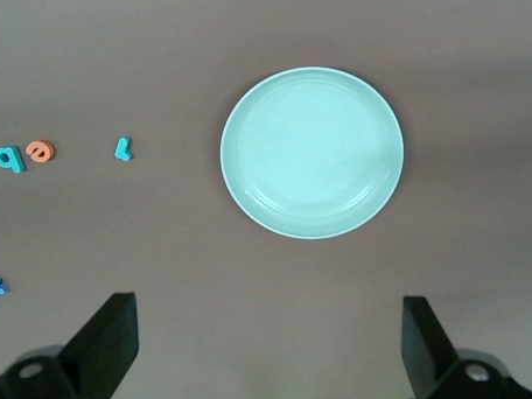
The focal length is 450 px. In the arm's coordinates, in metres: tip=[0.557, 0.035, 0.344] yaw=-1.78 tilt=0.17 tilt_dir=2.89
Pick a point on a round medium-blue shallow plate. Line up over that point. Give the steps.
Round medium-blue shallow plate: at (313, 148)
Going straight down, the gripper lands at: (292, 106)
Gap right in the image ≈ 0.023 m
Gap up in the image ≈ -0.049 m
Image right, in the arm's axes = (cos(yaw), sin(yaw)) = (cos(-1.78), sin(-1.78)) = (-0.208, -0.978)
Image up, in the arm's axes = (-sin(yaw), cos(yaw)) = (0.978, -0.208)
Move = gap right * image right + gap up * image up = 0.023 * (-0.208, -0.978) + (-0.049) * (0.978, -0.208) = (-0.053, -0.012) m
Target = tip + move = (0.557, 0.035) + (-0.053, -0.012) = (0.504, 0.023) m
Length of the move = sqrt((-0.053)^2 + (-0.012)^2) = 0.054 m
Lined up before moving (within 0.02 m)? 0.054 >= 0.02, so no
